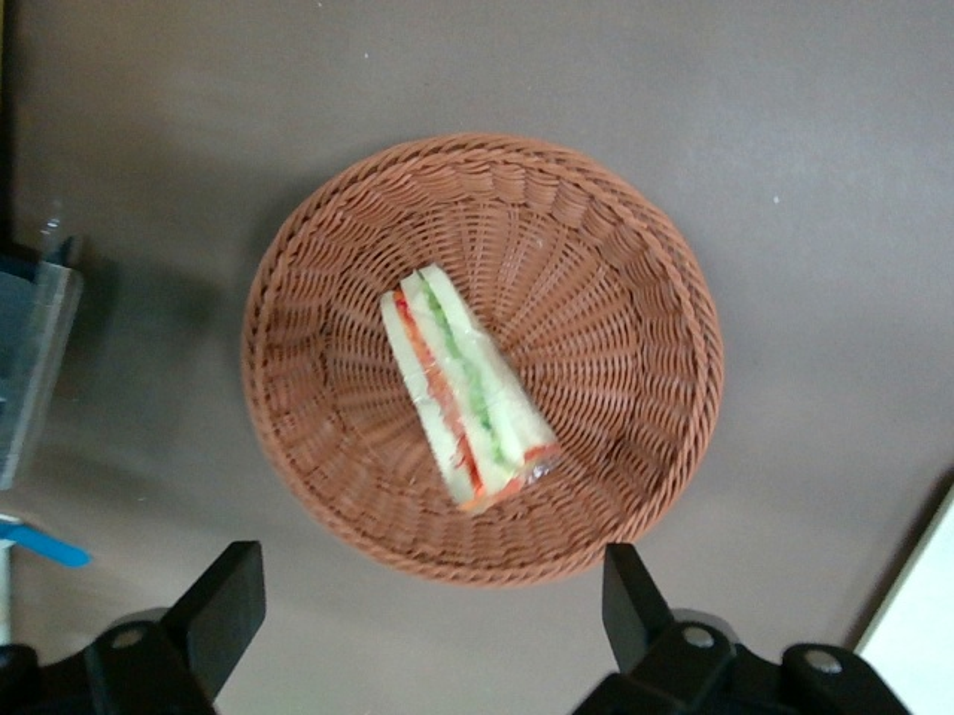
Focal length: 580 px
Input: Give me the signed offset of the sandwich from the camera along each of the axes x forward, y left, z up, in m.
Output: (0.314, 0.010, -0.012)
